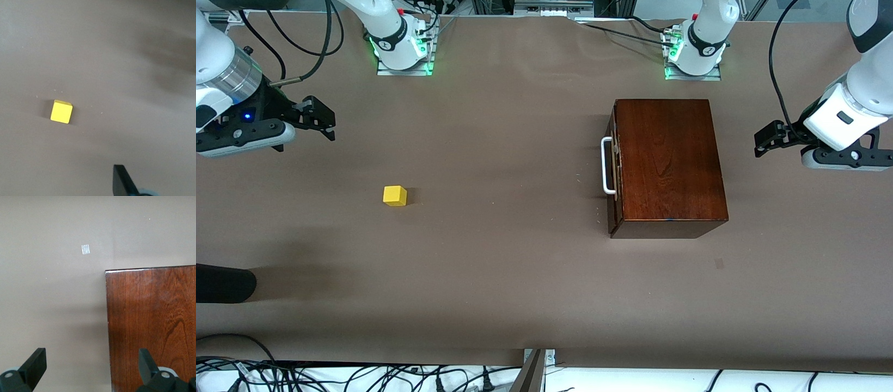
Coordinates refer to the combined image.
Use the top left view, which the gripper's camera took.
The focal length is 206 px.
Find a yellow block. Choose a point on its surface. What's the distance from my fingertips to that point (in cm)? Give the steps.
Where the fingertips would meet: at (54, 169), depth ≈ 16.4 cm
Yellow block: at (61, 111), depth ≈ 54.6 cm
Forward = object depth - fingertip depth = 54.6 - 16.4 = 38.2 cm
Right of the fingertips ≈ -0.7 cm
Down from the fingertips ≈ -1.5 cm
Straight-line distance = sqrt(forward^2 + right^2 + down^2) = sqrt(38.2^2 + (-0.7)^2 + (-1.5)^2) = 38.2 cm
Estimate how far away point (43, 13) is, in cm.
56.1
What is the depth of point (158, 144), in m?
0.62
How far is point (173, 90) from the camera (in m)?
0.60
